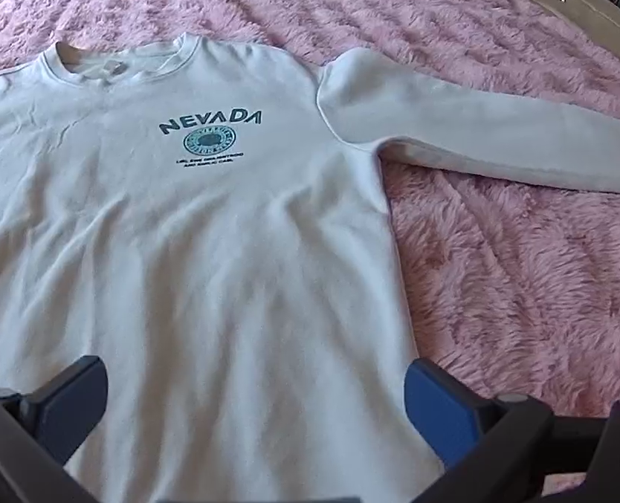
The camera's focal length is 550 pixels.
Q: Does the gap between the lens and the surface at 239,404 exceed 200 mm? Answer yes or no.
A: Yes
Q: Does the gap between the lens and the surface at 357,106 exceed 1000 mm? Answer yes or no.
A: No
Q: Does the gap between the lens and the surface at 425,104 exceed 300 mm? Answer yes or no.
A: Yes
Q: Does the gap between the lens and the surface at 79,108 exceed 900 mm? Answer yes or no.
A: No
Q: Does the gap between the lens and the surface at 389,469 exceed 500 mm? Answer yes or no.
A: No
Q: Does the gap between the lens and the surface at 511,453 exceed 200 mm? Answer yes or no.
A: No
